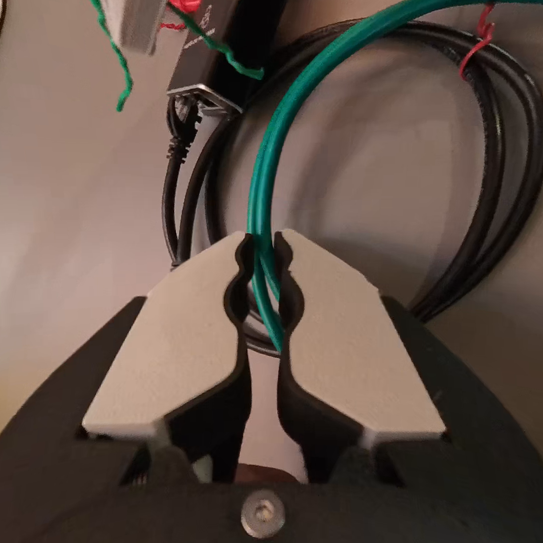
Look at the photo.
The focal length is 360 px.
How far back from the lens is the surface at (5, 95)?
Maybe 10 in.
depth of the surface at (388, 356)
About 3 in from the camera.
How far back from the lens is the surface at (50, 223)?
I'd estimate 9 in.
